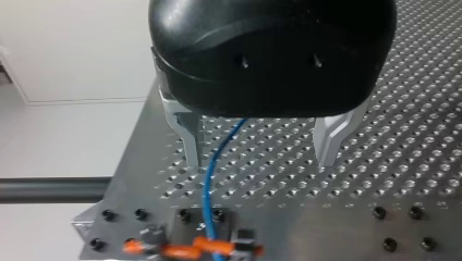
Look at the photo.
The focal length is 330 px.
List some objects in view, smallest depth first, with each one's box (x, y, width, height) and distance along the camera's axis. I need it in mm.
- black metal bolt: [421, 237, 16, 14], 266 mm
- black metal bolt: [382, 238, 16, 14], 269 mm
- black metal bolt: [89, 238, 17, 13], 285 mm
- black metal bolt: [409, 206, 15, 14], 289 mm
- black metal bolt: [212, 210, 14, 13], 289 mm
- black metal bolt: [373, 207, 14, 13], 290 mm
- black metal bolt: [178, 209, 13, 15], 291 mm
- black metal bolt: [134, 209, 15, 12], 301 mm
- black metal bolt: [101, 209, 16, 13], 304 mm
- black metal bar: [0, 177, 111, 26], 378 mm

